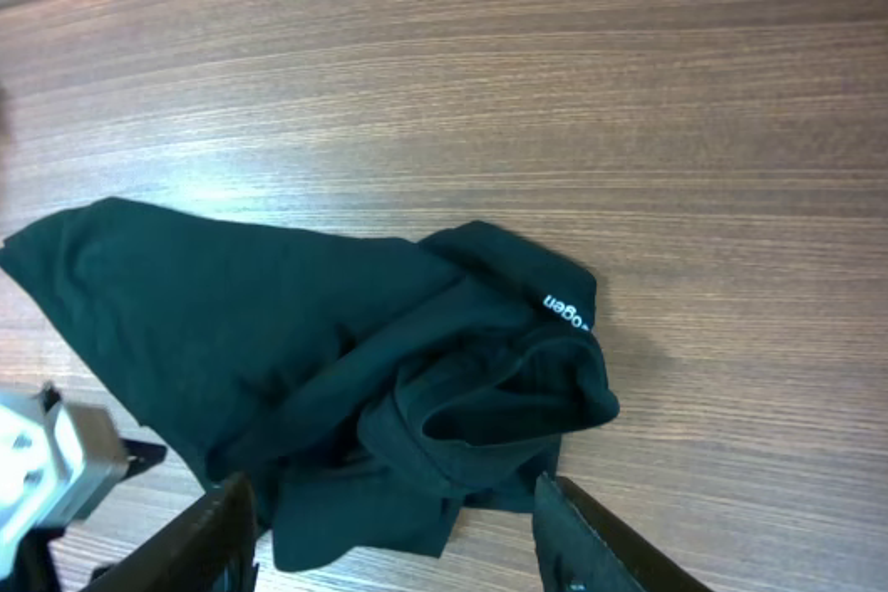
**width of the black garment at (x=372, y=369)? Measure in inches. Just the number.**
9.7

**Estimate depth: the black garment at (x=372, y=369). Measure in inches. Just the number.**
13.6

